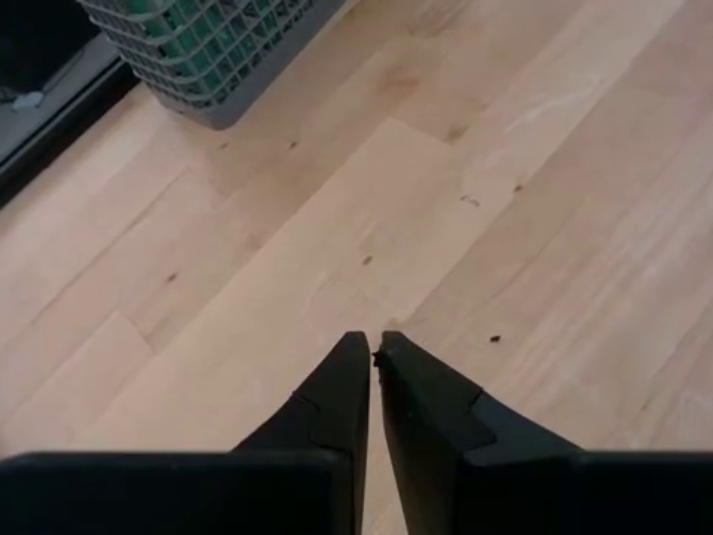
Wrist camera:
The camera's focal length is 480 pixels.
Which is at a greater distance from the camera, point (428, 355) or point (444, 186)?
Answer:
Point (444, 186)
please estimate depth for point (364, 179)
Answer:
0.279 m
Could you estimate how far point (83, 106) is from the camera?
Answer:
0.363 m
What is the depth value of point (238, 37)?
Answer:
0.298 m
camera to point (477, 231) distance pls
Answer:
0.246 m
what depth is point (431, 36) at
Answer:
0.320 m
